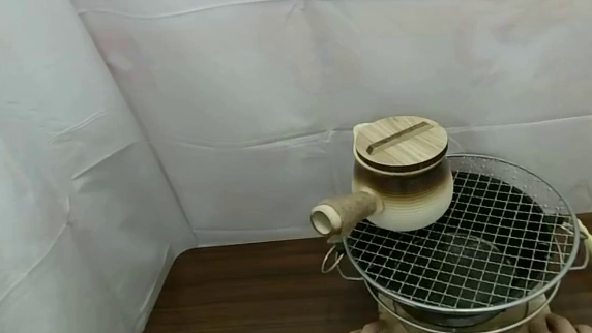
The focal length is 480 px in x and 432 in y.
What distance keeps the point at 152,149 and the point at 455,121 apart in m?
0.41

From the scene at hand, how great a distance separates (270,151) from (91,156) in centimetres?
21.4

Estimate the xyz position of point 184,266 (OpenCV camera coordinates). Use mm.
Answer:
(-176, 178, 823)

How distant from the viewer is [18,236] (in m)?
0.49

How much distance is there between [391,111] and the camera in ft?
1.93

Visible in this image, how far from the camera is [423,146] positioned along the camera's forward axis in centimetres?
47.8

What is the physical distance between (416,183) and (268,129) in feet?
0.74

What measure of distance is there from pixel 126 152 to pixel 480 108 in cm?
45.3

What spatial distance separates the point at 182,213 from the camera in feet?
2.62

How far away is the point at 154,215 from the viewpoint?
0.78 meters

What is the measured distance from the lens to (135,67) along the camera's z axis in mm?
599

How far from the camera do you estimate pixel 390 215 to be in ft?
1.69

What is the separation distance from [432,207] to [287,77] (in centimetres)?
24.2

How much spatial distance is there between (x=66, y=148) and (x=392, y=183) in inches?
14.57

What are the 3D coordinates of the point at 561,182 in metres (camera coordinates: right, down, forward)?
(0.383, 0.026, 0.654)

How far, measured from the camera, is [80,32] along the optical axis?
533 mm

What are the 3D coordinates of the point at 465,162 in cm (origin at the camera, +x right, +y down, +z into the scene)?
(22.5, -0.6, 61.6)

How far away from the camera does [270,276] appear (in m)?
0.74
